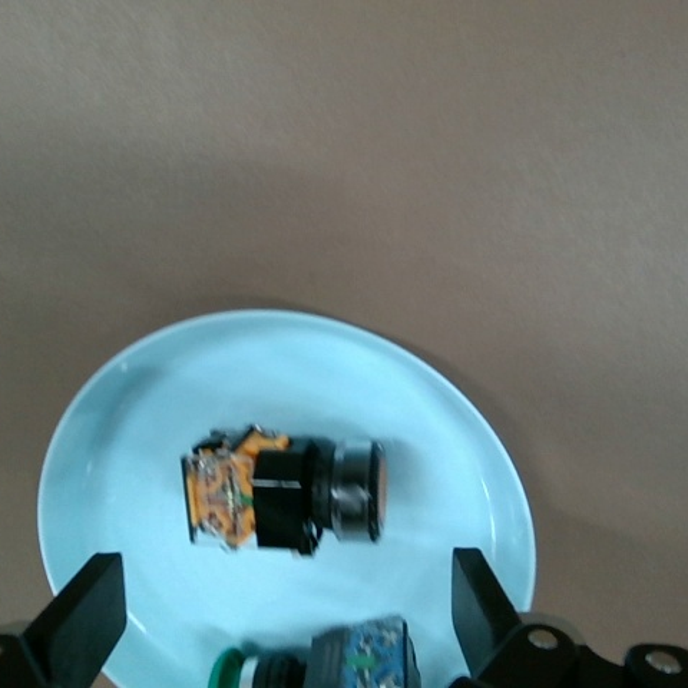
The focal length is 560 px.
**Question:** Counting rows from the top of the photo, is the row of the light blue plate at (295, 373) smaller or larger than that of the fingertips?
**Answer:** The row number is smaller for the light blue plate at (295, 373).

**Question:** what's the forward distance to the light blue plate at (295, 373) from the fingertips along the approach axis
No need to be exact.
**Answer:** It's 5 cm.

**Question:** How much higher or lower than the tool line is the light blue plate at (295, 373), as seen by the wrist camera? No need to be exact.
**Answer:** Looks like 5 cm up.

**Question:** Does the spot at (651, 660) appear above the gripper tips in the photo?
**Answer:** No.

